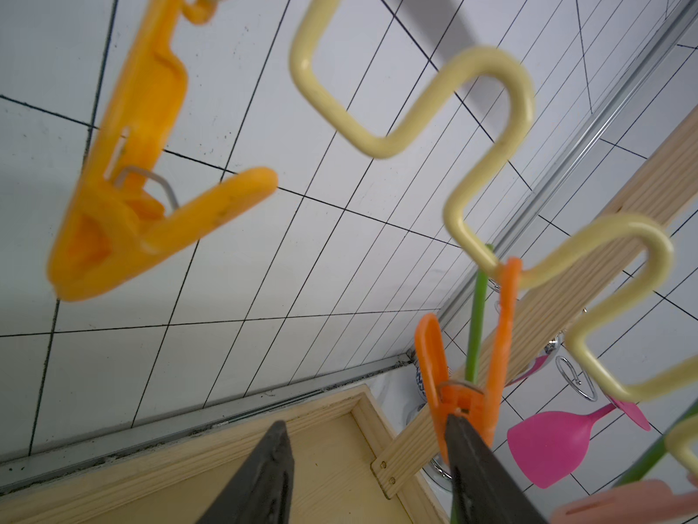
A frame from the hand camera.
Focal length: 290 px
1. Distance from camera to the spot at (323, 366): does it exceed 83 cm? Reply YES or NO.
NO
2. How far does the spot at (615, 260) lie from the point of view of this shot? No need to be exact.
approx. 26 cm
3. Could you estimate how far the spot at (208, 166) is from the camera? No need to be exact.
approx. 23 cm
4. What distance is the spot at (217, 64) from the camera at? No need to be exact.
approx. 19 cm
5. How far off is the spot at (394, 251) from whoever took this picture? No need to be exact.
approx. 44 cm
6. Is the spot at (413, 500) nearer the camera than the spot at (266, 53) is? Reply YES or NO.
NO
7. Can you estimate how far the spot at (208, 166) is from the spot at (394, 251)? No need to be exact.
approx. 28 cm
